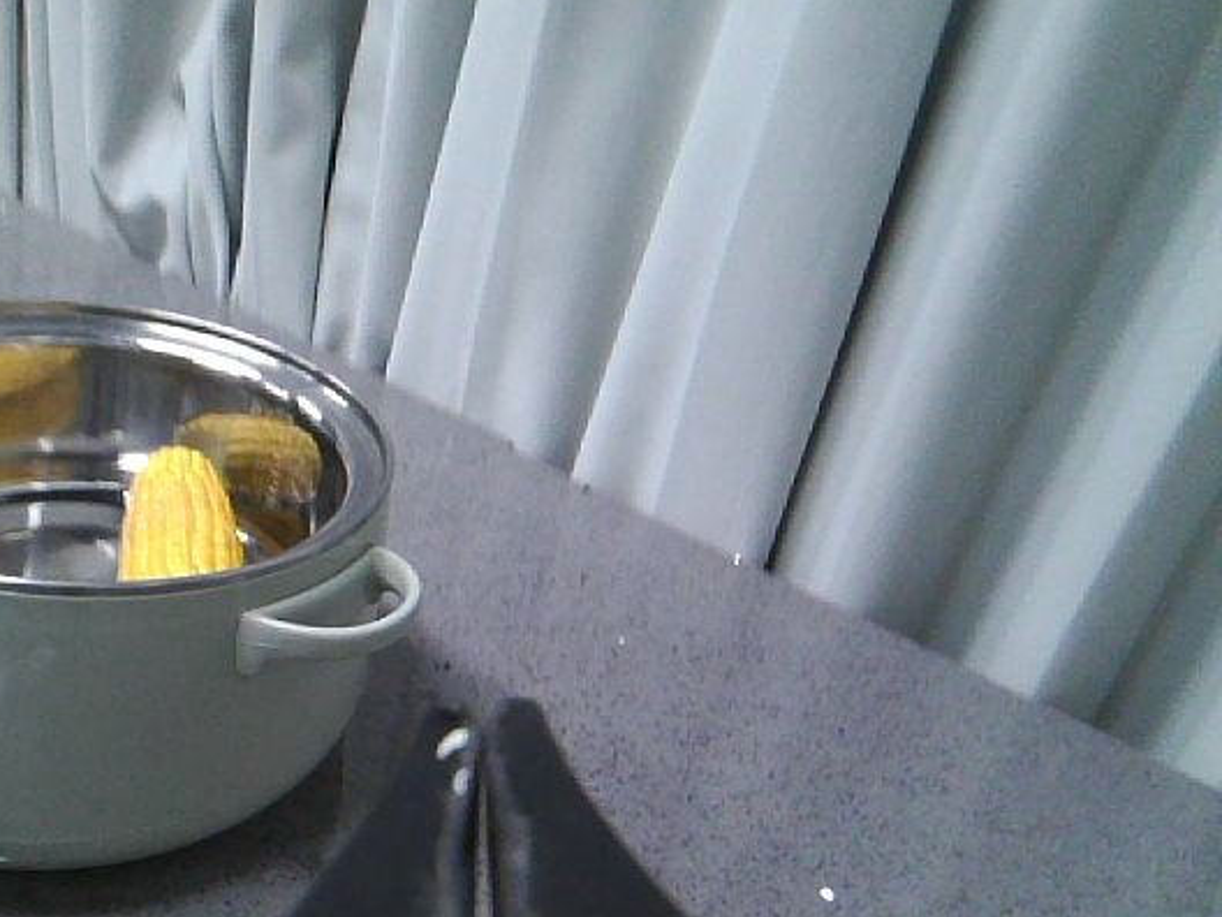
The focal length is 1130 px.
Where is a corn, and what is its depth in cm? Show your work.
Location: (181, 515)
Edges: (126, 515), (230, 505)
Size in the image = √((230 - 126)² + (515 - 505)²) = 104 px
Actual size ≈ 4.2 cm
Distance = focal length · actual size / size in the image = 1130 · 4.2 / 104 = 45.6 cm
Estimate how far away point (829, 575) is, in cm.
73.4
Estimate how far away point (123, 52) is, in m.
0.962
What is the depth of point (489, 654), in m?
0.601
